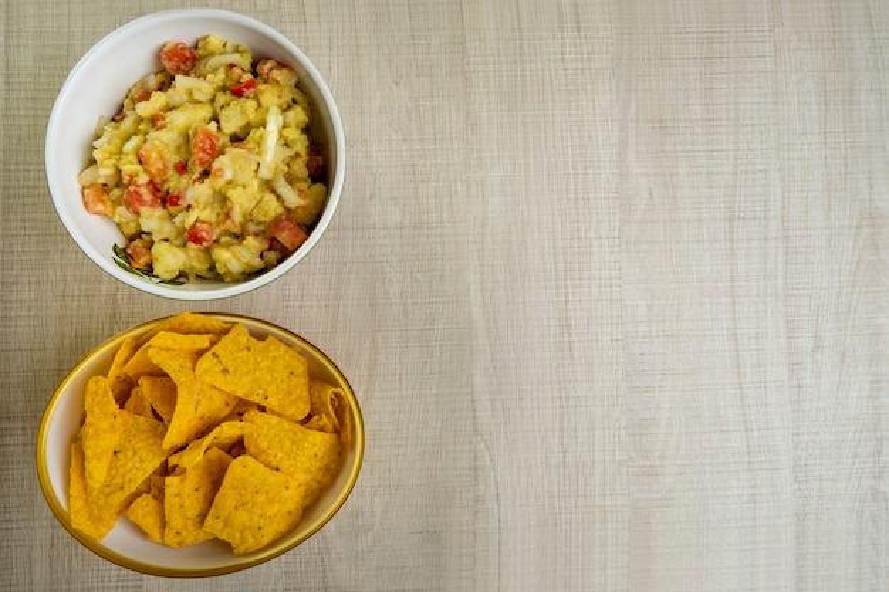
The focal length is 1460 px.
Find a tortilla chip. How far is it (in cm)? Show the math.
Position in the image: (259, 372)
Edges: (209, 351), (308, 395)
Apparent span = √((308 − 209)² + (395 − 351)²) = 108 px
Real span ≈ 5.8 cm
Depth = focal length × real span ÷ apparent span = 1460 × 5.8 ÷ 108 = 78.4 cm
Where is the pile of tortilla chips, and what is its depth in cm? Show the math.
Position in the image: (205, 437)
Edges: (71, 457), (350, 415)
Apparent span = √((350 − 71)² + (457 − 415)²) = 282 px
Real span ≈ 15.0 cm
Depth = focal length × real span ÷ apparent span = 1460 × 15.0 ÷ 282 = 77.7 cm
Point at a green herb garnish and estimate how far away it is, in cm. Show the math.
Position in the image: (132, 270)
Edges: (111, 249), (181, 284)
Apparent span = √((181 − 111)² + (284 − 249)²) = 78 px
Real span ≈ 4.2 cm
Depth = focal length × real span ÷ apparent span = 1460 × 4.2 ÷ 78 = 78.6 cm
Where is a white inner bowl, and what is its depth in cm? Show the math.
Position in the image: (108, 97)
Edges: (46, 165), (327, 88)
Apparent span = √((327 − 46)² + (165 − 88)²) = 291 px
Real span ≈ 15.5 cm
Depth = focal length × real span ÷ apparent span = 1460 × 15.5 ÷ 291 = 77.8 cm
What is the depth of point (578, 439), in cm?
86.1
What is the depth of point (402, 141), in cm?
85.7
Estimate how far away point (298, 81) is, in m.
0.790
